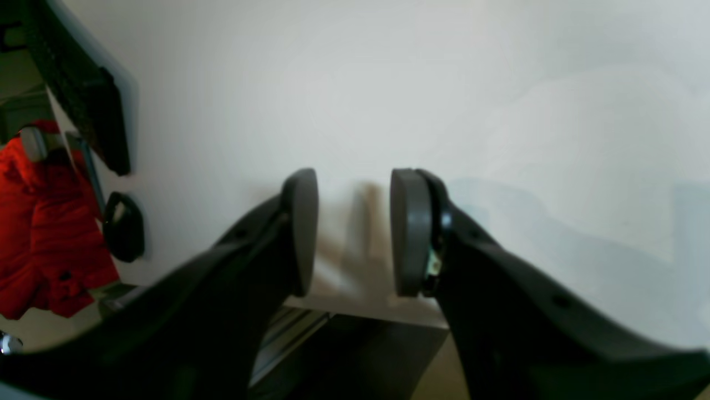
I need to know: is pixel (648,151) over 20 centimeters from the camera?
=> No.
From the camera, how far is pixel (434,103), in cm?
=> Approx. 15.3 centimeters.
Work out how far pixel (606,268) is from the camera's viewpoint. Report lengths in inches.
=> Approx. 5.1 inches.
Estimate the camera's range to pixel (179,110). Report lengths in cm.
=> Approx. 27.9 centimeters.
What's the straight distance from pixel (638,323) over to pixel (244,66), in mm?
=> Approx. 271 millimeters.
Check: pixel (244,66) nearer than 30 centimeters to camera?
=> Yes.
